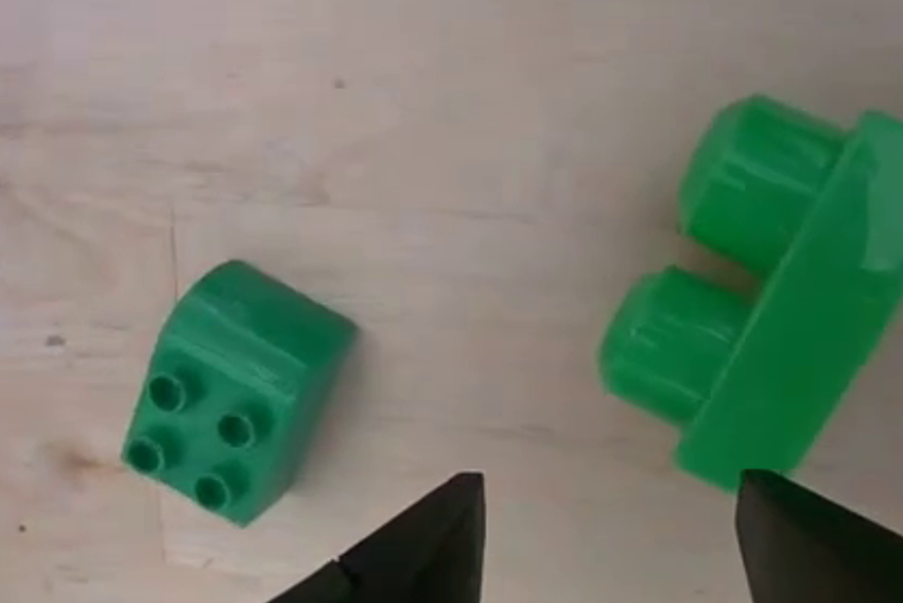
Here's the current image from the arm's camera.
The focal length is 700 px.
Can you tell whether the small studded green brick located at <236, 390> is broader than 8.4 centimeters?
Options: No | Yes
No

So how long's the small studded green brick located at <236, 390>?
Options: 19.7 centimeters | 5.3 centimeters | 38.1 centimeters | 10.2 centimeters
5.3 centimeters

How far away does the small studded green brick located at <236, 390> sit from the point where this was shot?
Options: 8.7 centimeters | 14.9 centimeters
14.9 centimeters

